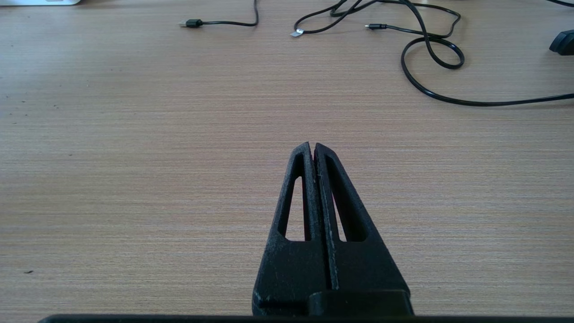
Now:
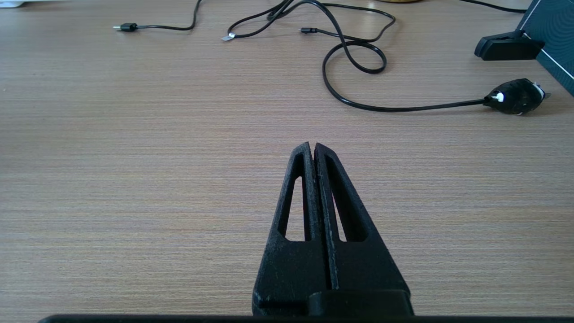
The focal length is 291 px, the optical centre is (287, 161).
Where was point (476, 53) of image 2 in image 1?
[552, 48]
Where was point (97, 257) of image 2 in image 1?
[231, 250]
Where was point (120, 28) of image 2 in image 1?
[185, 25]
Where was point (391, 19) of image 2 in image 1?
[455, 16]
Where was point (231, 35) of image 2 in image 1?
[299, 31]
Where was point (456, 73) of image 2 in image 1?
[536, 68]
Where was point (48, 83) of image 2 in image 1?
[128, 79]
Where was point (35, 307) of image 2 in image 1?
[185, 298]
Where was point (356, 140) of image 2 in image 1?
[456, 134]
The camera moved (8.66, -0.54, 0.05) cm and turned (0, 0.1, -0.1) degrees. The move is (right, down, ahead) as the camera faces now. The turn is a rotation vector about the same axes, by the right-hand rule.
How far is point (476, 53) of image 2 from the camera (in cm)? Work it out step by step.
Same point in image 1: (552, 48)
Lens distortion: small
Without the rotation = (552, 48) rotated by (0, -0.1, 0.1) degrees = (551, 49)
Parallax in x = 551 − 476 = 75 px
Pixels from centre = 551 − 287 = 264 px
Depth = (focal length × move right − pixels from centre × move ahead) ÷ parallax = (291 × 8.66 − 264 × 0.05) ÷ 75 = (2520.06 − 13.2) ÷ 75 = 2506.86 ÷ 75 = 33.4 cm
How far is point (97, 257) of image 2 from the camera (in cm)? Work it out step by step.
Same point in image 1: (231, 250)
Lens distortion: small
Without the rotation = (231, 250) rotated by (0, -0.1, 0.1) degrees = (230, 250)
Parallax in x = 230 − 97 = 133 px
Pixels from centre = 230 − 287 = -57 px
Depth = (focal length × move right − pixels from centre × move ahead) ÷ parallax = (291 × 8.66 − (-57) × 0.05) ÷ 133 = (2520.06 − (-2.85)) ÷ 133 = 2522.91 ÷ 133 = 19.0 cm
